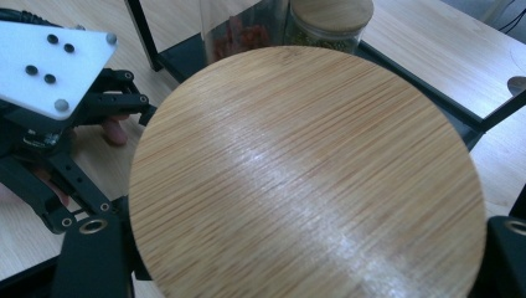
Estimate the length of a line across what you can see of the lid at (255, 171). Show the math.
Actual size ≈ 8.5 cm
Edge pixels: (132, 171), (475, 171)
Size in the image = 475 - 132 = 343 px
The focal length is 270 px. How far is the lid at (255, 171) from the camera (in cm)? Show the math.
Distance from the camera = focal length * actual size / size in the image = 270 * 8.5 / 343 = 6.7 cm
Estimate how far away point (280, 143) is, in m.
0.07
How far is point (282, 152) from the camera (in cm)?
6.9
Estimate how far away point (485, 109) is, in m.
0.30
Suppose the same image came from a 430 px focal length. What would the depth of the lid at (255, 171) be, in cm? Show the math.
Distance from the camera = focal length * actual size / size in the image = 430 * 8.5 / 343 = 10.7 cm
